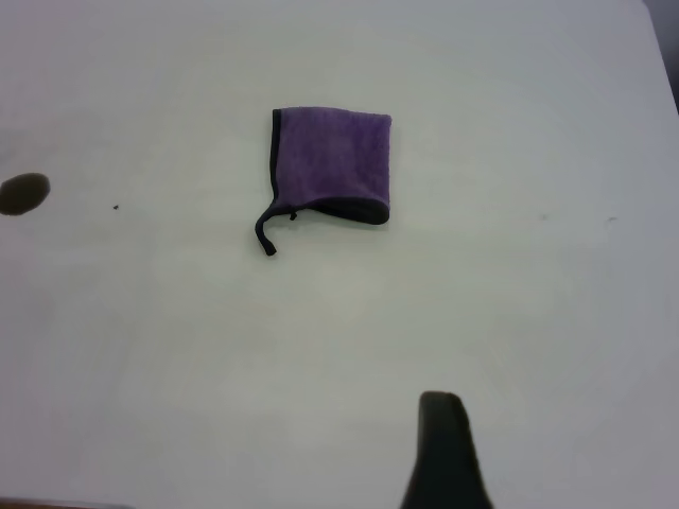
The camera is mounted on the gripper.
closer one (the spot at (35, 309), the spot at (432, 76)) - the spot at (35, 309)
